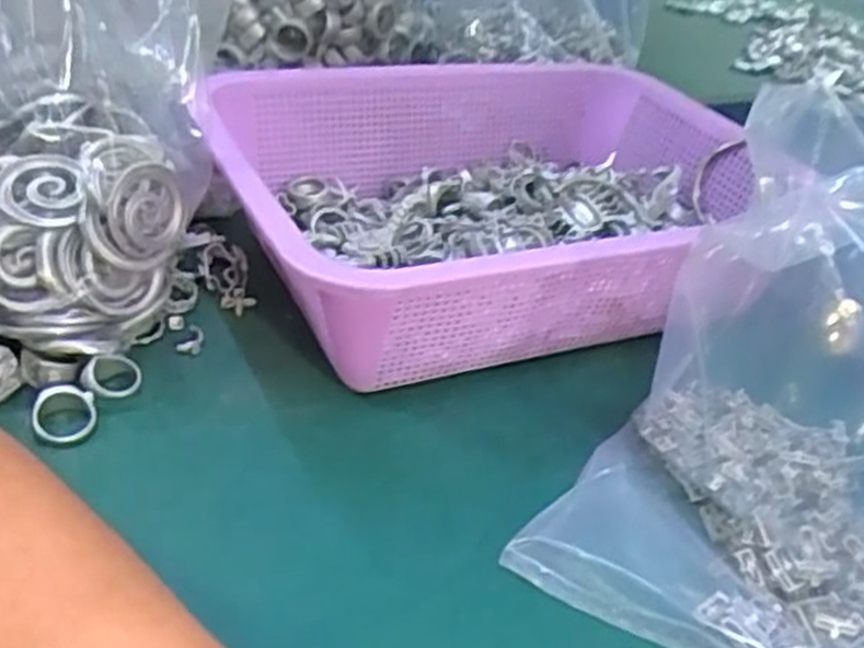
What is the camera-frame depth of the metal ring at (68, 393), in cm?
34.3
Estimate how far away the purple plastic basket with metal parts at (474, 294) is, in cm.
47.1
